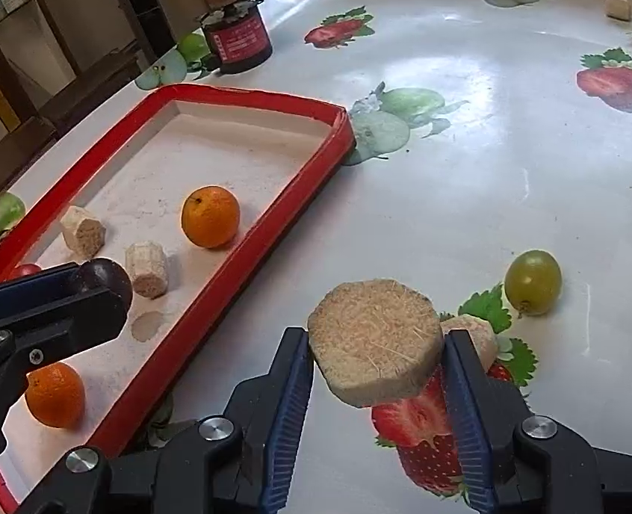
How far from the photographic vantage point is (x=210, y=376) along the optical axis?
0.219 m

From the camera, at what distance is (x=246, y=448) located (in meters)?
0.081

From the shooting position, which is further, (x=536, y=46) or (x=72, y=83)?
(x=72, y=83)

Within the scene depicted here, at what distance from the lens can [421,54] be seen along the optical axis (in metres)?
0.345

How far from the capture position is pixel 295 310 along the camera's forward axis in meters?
0.228

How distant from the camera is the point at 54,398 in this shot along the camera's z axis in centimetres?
20.3

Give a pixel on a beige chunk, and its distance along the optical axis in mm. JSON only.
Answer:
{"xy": [373, 344], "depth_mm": 110}

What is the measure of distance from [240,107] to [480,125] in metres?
0.179

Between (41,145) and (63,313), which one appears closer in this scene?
(63,313)

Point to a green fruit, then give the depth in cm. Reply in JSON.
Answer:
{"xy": [532, 281], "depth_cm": 17.6}

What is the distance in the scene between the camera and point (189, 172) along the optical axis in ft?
1.067

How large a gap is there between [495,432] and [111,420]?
171mm

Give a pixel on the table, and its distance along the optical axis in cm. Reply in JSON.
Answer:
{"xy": [586, 172], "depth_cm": 22.3}

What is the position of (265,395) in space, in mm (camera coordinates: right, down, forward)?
(-11, 29, 94)

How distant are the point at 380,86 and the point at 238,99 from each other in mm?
108

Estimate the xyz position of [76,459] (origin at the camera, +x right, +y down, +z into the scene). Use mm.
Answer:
(-45, 38, 71)

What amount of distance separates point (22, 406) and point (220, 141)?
0.238 meters

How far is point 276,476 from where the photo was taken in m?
0.078

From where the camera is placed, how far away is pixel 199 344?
229mm
